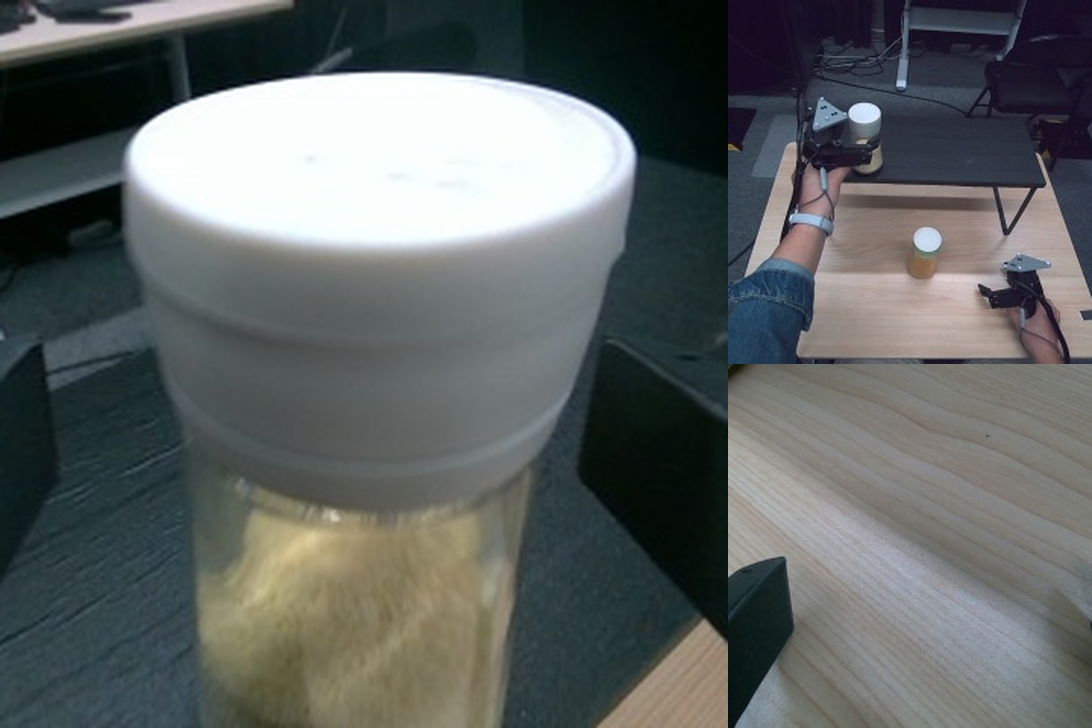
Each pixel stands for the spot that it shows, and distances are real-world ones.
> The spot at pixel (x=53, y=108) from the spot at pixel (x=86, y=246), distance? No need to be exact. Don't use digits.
forty-five centimetres
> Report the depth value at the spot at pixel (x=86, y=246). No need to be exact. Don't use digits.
two hundred nine centimetres
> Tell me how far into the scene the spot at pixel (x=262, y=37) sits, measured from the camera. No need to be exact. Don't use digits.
two hundred eight centimetres
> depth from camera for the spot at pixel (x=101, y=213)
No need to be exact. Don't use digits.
two hundred fifteen centimetres
